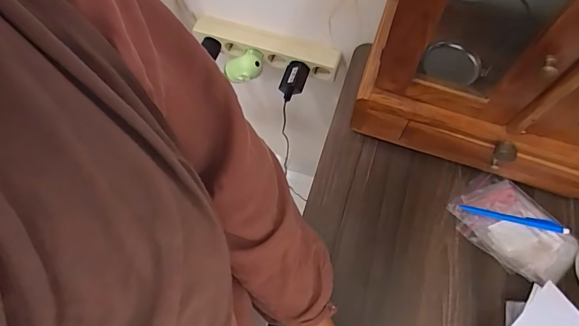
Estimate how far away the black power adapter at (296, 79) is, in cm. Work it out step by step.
Endpoints: (301, 61), (285, 102)
Real size: about 8.2 cm
Size in pixels = sqrt((301 - 285)^2 + (102 - 61)^2) = 44 px
Focal length: about 390 px
Distance from the camera = focal length * real size / size in pixels = 390 * 8.2 / 44 = 72.7 cm
